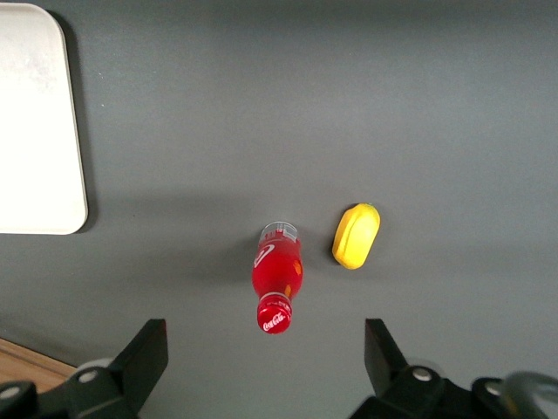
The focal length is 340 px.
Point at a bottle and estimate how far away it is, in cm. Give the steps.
Pixel: (277, 264)
Endpoints: (252, 278), (302, 278)
Span in the image = 302 - 252 = 50 px
True span ≈ 4.7 cm
Distance from the camera = focal length * true span / span in the image = 340 * 4.7 / 50 = 32.0 cm
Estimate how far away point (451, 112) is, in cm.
39.7
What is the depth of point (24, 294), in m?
0.451
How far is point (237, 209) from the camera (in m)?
0.424
